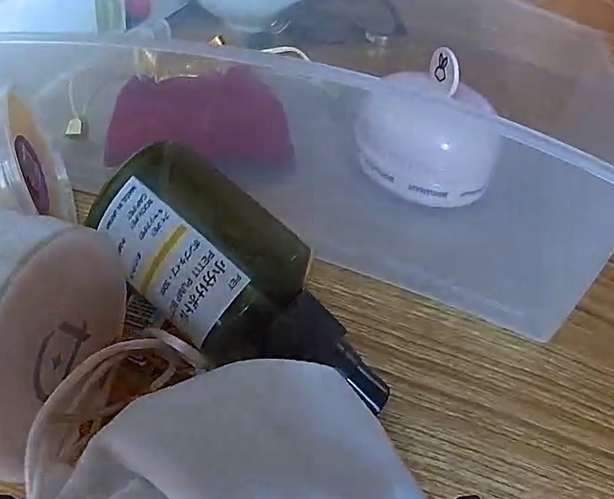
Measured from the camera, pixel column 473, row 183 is 14.7cm away.
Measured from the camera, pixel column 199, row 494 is 8.9cm away.
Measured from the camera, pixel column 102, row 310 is 11.8cm away.
